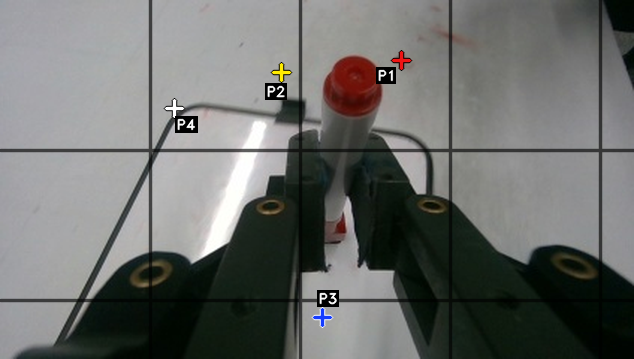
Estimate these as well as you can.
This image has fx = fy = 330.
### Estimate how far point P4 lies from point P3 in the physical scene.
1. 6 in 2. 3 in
1.

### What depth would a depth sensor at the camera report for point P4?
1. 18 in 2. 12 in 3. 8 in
3.

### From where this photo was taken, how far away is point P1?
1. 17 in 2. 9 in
2.

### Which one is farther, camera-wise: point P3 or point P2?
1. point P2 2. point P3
1.

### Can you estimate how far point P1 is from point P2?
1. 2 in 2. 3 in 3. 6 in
2.

